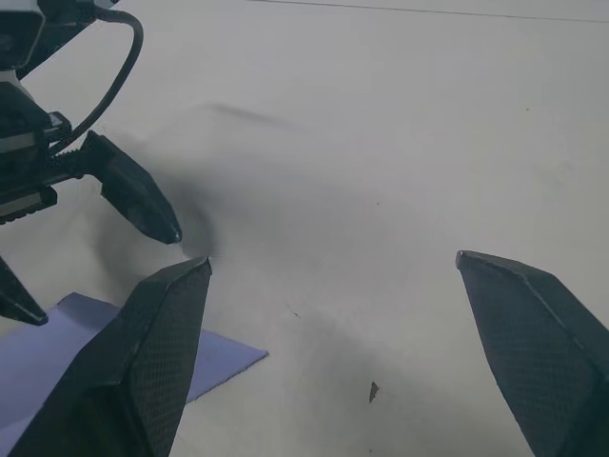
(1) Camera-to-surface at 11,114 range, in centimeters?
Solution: 17.1
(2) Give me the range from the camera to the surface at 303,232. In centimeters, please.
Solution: 21.2
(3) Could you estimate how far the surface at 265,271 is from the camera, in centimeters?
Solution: 20.3
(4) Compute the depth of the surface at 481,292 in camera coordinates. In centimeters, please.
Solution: 9.1
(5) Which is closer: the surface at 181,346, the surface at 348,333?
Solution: surface at 181,346
